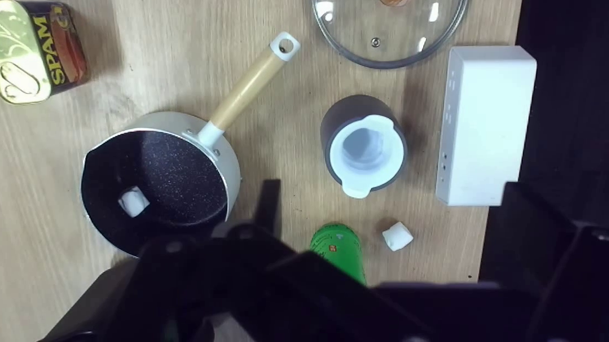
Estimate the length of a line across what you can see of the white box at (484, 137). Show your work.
Physical span ≈ 18.2 cm
Endpoints: (477, 205), (494, 46)
Apparent span = √((494 − 477)² + (205 − 46)²) = 160 px
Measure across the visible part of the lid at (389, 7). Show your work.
Physical span ≈ 17.2 cm
Endpoints: (313, 7), (465, 7)
Apparent span = 465 − 313 = 152 px
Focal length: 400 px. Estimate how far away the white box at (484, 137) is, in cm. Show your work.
Depth = focal length × physical span / apparent span = 400 × 18.2 / 160 = 45.5 cm
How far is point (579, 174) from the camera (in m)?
1.40
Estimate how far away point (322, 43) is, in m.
0.48
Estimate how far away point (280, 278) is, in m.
0.09
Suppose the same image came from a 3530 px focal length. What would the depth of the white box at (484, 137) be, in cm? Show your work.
Depth = focal length × physical span / apparent span = 3530 × 18.2 / 160 = 401.5 cm
